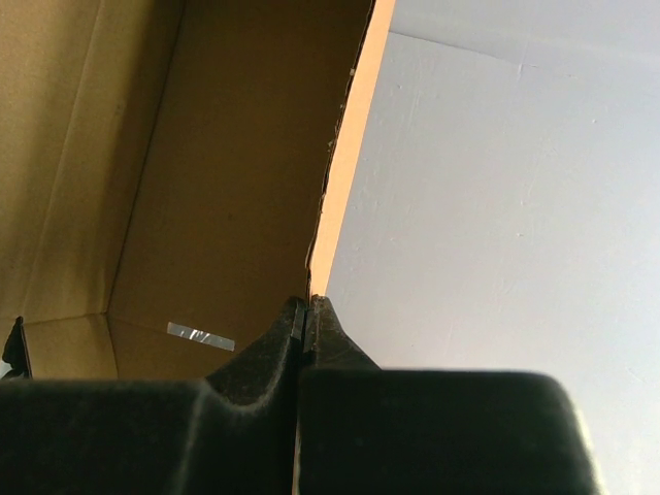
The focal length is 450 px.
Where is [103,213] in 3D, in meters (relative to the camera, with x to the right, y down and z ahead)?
(-0.090, -0.013, 0.177)

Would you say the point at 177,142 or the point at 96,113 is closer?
the point at 96,113

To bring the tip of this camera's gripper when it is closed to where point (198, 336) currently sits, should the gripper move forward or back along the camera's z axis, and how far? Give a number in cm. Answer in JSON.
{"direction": "forward", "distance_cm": 4.1}

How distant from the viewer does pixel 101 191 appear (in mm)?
173

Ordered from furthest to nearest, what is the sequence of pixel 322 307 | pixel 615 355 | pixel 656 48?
pixel 615 355 → pixel 656 48 → pixel 322 307

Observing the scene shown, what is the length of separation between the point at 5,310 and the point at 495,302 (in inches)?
22.37

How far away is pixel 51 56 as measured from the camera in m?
0.136

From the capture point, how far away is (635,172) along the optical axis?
558 millimetres

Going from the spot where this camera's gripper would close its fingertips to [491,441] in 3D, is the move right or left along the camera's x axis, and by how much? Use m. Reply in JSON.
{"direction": "right", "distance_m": 0.019}

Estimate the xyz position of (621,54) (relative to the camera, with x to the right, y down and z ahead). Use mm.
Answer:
(353, -234, 538)

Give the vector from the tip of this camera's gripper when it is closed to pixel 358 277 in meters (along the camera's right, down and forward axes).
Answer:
(0.047, 0.023, 0.465)

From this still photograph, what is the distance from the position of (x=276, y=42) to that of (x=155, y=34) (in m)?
0.050

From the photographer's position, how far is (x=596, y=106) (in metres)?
0.551

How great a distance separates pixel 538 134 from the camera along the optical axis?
56.3cm

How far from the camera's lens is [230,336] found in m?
0.187

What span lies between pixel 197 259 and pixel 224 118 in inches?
2.43

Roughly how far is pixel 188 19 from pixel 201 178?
73mm

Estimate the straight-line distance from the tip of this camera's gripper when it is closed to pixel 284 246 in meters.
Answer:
0.040

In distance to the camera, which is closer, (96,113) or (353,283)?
(96,113)

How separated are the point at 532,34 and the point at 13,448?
64.3cm

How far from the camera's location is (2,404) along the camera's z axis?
31 mm

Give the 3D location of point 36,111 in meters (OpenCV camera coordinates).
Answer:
(-0.090, -0.041, 0.135)

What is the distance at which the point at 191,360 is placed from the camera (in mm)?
190

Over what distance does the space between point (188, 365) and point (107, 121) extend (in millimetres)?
103

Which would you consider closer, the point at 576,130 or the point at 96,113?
the point at 96,113

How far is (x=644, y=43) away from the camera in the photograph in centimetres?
53.4

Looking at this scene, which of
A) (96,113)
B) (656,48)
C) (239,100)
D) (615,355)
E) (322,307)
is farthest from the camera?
(615,355)
